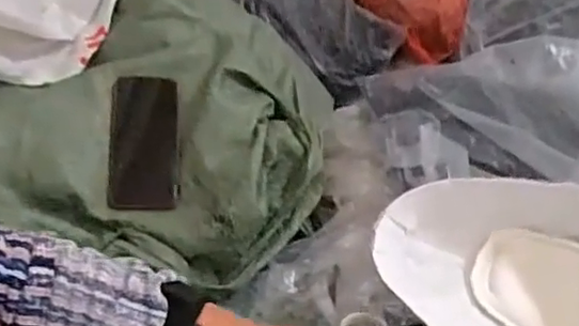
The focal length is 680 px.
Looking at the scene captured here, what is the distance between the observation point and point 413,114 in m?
0.72

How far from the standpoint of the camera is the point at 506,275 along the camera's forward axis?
0.49m

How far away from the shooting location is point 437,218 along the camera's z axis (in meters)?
0.51

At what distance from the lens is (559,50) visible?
2.812 feet

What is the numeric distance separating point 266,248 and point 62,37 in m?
0.42

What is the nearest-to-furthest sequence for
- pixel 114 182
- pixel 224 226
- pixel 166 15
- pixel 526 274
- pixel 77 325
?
pixel 77 325 < pixel 526 274 < pixel 224 226 < pixel 114 182 < pixel 166 15

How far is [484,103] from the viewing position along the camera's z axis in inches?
31.24

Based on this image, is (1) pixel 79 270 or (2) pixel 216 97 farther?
(2) pixel 216 97

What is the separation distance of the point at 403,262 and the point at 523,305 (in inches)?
3.66

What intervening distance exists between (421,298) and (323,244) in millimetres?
305

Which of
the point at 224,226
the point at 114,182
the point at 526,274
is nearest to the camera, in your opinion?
the point at 526,274

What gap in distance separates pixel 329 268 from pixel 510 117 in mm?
275

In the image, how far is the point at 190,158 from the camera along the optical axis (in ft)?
2.68

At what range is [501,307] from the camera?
484mm

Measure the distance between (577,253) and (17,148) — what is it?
2.134ft

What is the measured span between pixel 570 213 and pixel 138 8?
26.00 inches

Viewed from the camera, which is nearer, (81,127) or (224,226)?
(224,226)

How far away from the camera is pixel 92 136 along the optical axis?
0.85m

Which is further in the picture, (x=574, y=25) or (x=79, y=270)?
(x=574, y=25)

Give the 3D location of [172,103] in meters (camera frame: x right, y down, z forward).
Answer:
(-0.143, -0.073, 0.855)

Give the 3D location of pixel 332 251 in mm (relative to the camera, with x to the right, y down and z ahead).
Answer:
(50, 102, 777)

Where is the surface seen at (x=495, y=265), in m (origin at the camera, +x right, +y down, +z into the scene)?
(0.152, 0.076, 0.493)

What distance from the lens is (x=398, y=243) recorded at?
0.52m
